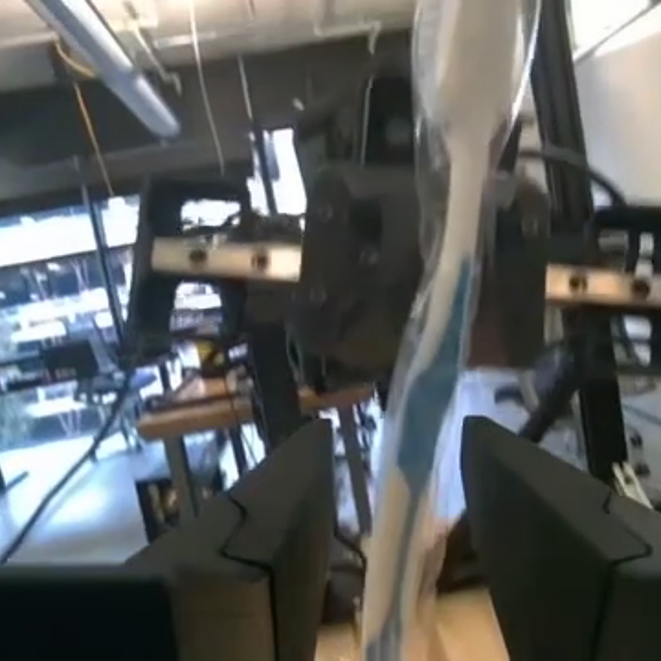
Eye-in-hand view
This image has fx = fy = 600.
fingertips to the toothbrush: 1 cm right / 7 cm up / 1 cm forward
